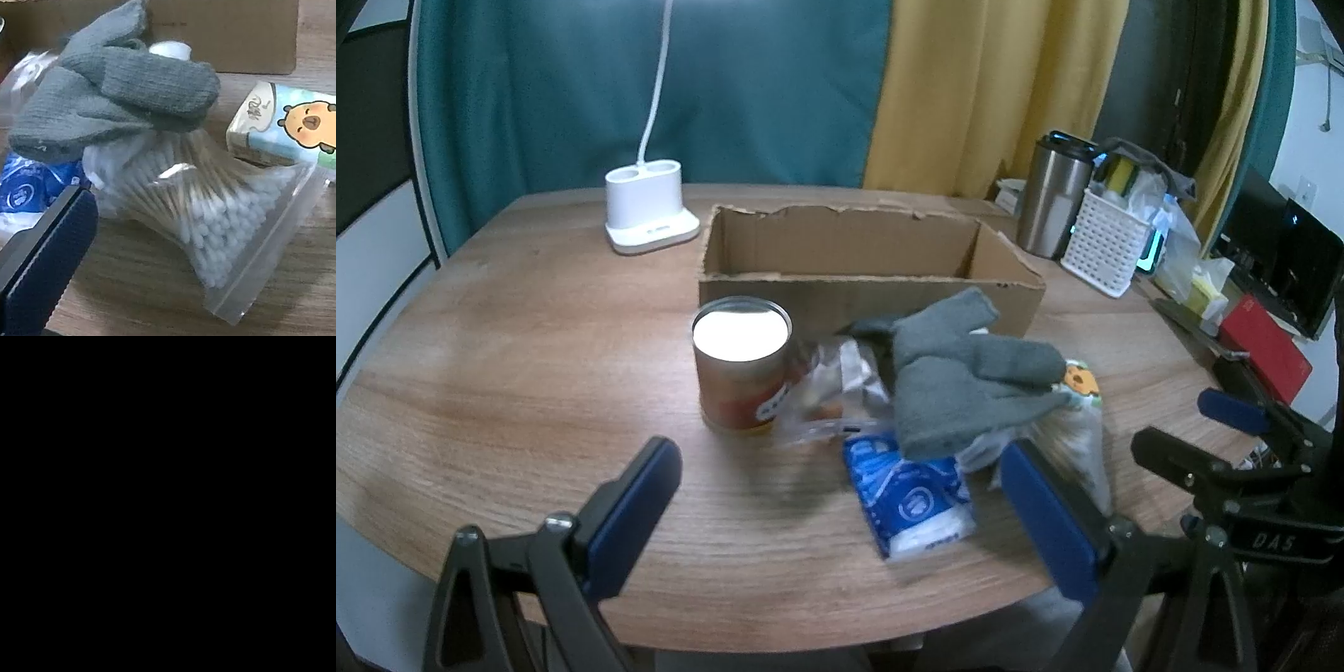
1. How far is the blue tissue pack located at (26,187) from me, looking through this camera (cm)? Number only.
22.2
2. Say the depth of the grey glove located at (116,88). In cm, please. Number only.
19.6
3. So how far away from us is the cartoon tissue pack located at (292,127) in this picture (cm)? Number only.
19.7
